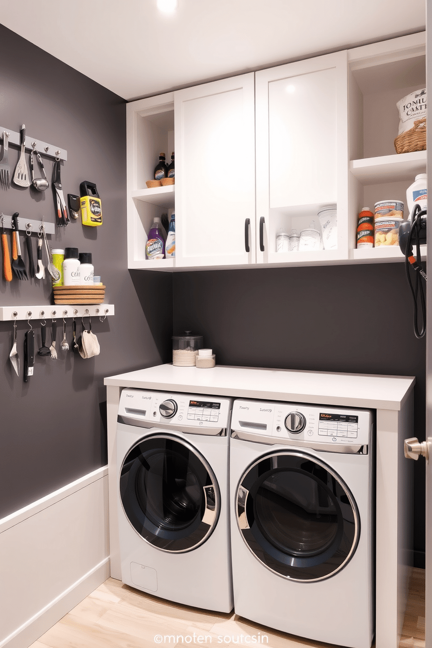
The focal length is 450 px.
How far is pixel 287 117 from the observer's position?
197 centimetres

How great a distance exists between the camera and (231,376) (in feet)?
6.94

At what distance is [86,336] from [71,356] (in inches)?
4.3

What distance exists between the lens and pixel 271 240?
2049 mm

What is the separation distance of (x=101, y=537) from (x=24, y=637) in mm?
487

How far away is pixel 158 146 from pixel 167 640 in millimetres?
2329

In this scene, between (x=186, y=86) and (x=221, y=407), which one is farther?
(x=186, y=86)

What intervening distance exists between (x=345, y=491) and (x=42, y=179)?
1.64m

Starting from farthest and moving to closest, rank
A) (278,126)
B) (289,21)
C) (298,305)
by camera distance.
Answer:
(298,305)
(278,126)
(289,21)

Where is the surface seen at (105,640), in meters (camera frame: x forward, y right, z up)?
(1.71, -0.42, -1.20)

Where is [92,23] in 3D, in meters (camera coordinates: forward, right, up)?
(1.68, -0.46, 1.12)

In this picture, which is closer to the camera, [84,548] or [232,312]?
[84,548]

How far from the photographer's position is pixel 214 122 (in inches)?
83.4

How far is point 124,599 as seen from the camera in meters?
1.95

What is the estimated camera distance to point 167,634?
5.71 ft

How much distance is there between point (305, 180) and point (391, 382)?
3.11 feet

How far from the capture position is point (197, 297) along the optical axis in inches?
103

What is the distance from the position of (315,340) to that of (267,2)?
4.79ft

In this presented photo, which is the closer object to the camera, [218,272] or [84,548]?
[84,548]

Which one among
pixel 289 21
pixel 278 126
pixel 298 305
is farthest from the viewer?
pixel 298 305

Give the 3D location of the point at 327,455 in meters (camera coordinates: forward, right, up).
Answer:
(1.59, 0.39, -0.46)

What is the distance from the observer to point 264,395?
177cm

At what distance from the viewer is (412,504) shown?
6.73 feet
